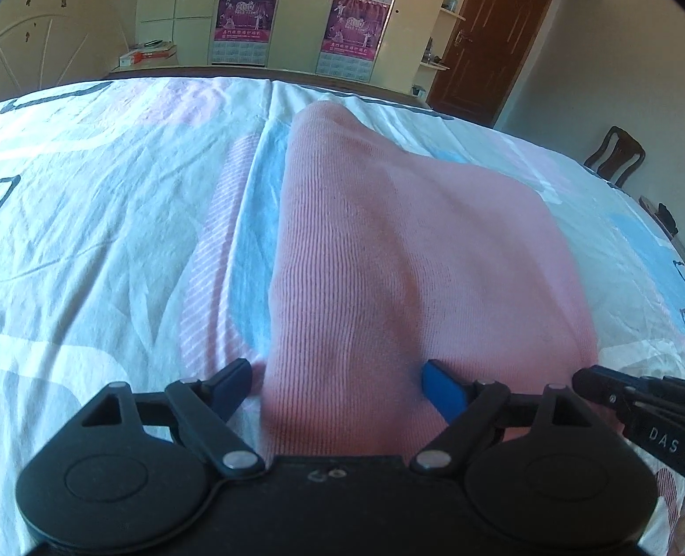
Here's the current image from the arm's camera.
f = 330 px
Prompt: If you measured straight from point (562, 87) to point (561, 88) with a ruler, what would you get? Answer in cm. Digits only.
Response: 1.7

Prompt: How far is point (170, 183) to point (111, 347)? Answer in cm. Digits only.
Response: 14.1

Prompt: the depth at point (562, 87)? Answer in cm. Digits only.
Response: 203.9

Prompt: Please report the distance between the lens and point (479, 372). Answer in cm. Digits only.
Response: 13.9

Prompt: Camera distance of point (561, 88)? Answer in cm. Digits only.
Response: 205.1

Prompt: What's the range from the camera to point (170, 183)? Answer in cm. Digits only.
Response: 22.2

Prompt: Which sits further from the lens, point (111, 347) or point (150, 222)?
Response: point (150, 222)

